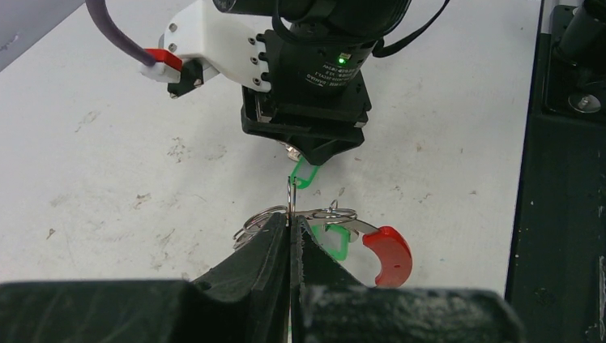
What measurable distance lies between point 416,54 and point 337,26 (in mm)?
285

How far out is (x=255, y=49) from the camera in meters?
0.248

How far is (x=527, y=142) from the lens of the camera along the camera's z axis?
361 mm

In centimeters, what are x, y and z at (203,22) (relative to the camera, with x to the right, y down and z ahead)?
(-6.3, -9.4, 22.4)

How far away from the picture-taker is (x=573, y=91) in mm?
384

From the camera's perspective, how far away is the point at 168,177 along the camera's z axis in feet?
1.243

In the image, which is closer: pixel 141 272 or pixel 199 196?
pixel 141 272

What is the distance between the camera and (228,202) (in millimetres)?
355

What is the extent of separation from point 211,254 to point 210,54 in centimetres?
18.4

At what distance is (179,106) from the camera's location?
0.440m

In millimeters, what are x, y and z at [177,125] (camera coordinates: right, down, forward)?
(-151, -55, 422)

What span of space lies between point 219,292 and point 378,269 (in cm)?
25.6

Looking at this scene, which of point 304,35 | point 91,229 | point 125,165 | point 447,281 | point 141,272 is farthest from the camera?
point 125,165

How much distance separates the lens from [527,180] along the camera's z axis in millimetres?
336

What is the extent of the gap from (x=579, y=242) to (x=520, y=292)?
0.074m

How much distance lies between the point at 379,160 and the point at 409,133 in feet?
0.162

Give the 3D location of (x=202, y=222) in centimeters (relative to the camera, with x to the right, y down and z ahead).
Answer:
(-9.9, 5.0, 34.4)

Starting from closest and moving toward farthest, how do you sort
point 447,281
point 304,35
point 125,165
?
point 304,35 → point 447,281 → point 125,165

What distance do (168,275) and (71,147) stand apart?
0.223m

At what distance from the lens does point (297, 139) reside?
0.969 ft

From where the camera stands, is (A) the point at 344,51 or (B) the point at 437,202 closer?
(A) the point at 344,51

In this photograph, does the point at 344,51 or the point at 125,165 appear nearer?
the point at 344,51

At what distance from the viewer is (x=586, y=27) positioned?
0.369m
